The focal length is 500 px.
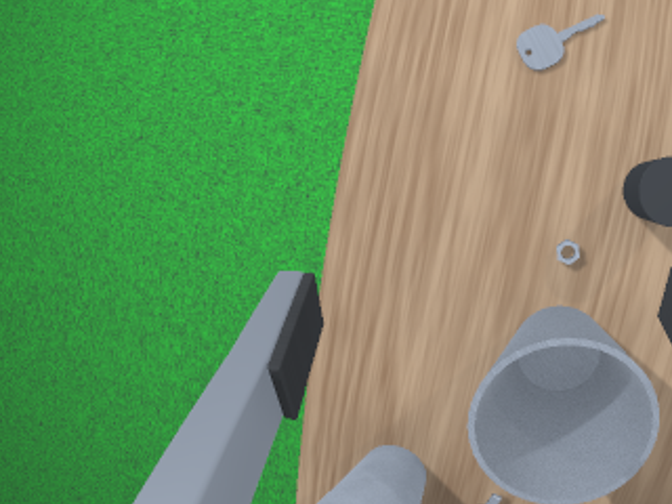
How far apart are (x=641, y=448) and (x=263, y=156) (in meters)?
1.312

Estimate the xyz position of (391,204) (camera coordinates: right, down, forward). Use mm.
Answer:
(35, -29, 310)

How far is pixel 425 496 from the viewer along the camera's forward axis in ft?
1.080

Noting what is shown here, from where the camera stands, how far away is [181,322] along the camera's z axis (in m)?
1.596

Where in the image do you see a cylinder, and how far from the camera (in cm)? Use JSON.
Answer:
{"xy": [664, 192], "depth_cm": 20.1}

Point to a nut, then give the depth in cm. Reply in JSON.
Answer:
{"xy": [574, 257], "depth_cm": 26.3}

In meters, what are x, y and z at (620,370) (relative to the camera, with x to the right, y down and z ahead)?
(0.140, 0.064, 0.219)

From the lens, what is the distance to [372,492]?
0.876 ft

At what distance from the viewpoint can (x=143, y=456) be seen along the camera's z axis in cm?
179.6

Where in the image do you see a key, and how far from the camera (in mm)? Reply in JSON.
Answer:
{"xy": [549, 43], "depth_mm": 255}

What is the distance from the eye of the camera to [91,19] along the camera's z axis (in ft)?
5.435

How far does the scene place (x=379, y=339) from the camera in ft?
1.067

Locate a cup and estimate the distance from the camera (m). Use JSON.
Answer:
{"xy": [563, 412], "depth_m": 0.255}

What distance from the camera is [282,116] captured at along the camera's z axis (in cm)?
135.6

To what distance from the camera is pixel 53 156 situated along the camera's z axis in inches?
70.84
